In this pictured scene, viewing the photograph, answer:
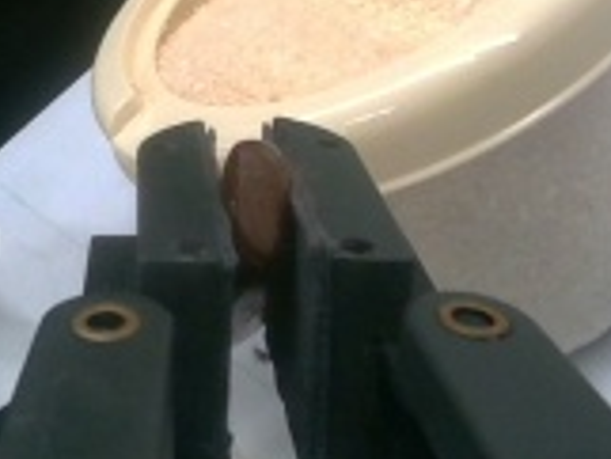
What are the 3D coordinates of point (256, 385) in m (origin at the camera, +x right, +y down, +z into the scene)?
(-0.023, 0.067, 0.367)

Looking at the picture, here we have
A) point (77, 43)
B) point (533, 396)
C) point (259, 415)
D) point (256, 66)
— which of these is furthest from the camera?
point (77, 43)

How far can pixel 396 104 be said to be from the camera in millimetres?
212

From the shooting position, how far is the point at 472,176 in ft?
0.765

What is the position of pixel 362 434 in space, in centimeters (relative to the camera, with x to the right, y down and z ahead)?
(0.5, 2.0, 8.5)

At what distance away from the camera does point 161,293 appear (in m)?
0.080

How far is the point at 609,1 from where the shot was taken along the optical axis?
0.215 meters

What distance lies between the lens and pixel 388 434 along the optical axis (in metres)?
0.083

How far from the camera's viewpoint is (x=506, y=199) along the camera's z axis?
0.795 ft

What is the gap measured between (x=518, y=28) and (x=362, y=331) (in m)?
0.151

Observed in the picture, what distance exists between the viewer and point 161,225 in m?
0.086

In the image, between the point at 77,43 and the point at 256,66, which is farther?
the point at 77,43

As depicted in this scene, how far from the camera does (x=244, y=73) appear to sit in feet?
0.862

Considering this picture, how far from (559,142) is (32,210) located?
401mm

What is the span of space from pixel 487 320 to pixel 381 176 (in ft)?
0.463

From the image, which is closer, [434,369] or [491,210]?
[434,369]

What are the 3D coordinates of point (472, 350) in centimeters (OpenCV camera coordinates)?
(1.3, 1.0, 7.2)

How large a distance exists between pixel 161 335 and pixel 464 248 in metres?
0.190

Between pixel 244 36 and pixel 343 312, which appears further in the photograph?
pixel 244 36

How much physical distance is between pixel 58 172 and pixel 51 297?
12.5 centimetres

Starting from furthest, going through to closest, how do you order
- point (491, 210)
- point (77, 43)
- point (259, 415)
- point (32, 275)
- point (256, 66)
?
1. point (77, 43)
2. point (32, 275)
3. point (259, 415)
4. point (256, 66)
5. point (491, 210)

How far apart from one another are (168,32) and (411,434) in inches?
10.06

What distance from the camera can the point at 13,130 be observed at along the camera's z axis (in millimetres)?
1345
